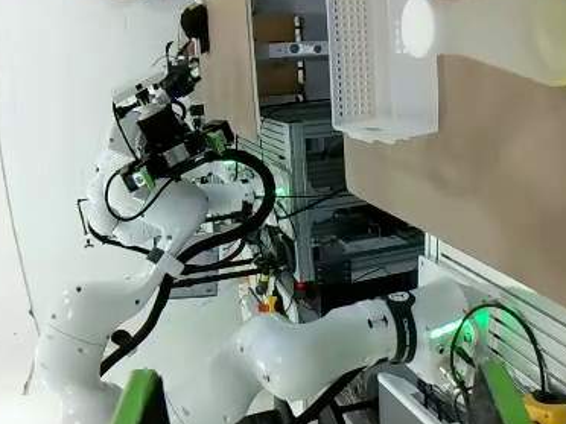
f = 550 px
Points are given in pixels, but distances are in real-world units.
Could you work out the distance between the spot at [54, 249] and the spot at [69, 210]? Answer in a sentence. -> My estimate is 0.33 m.
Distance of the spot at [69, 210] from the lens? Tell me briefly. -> About 3.86 m.
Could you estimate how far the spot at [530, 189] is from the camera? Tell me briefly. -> Somewhere near 0.56 m.
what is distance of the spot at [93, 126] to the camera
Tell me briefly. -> About 3.74 m.
